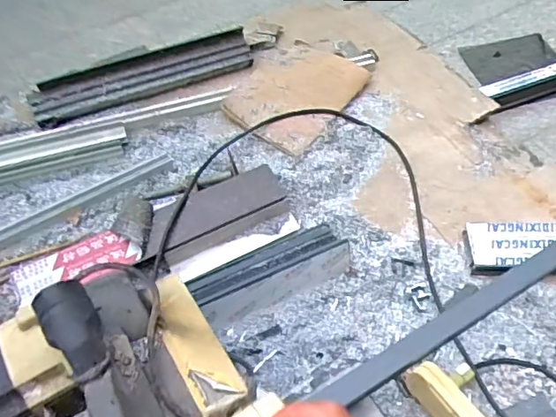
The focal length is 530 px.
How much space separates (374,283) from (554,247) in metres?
0.252

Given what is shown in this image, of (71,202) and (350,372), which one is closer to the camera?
(350,372)

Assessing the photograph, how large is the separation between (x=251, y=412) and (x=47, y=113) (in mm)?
833

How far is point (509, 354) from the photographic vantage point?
0.739 m

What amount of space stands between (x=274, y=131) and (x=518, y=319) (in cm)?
51.7

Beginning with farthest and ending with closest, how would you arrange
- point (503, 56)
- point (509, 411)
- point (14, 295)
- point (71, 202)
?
point (503, 56), point (71, 202), point (14, 295), point (509, 411)

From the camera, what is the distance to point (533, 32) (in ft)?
7.515

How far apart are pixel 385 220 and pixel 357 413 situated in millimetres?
345

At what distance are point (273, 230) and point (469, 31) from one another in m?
1.801

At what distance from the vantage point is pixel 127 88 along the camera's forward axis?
40.96 inches

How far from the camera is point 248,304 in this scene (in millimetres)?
770

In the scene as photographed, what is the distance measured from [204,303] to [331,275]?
201mm

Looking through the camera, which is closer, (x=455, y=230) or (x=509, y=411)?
(x=509, y=411)

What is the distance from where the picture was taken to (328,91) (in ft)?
3.372

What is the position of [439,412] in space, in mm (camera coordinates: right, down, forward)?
(207, 261, 677)

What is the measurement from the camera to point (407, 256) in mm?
834

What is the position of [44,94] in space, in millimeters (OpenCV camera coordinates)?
(-448, -218, 1012)

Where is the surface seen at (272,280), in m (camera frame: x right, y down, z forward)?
(-0.008, 0.106, 0.778)

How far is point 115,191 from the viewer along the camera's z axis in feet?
2.980

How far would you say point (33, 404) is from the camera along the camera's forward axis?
0.477 meters

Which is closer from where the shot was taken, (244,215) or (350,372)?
(350,372)

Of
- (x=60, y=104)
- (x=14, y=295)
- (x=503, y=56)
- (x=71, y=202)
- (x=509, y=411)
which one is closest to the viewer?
(x=509, y=411)

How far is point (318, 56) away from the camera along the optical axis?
107.0 centimetres
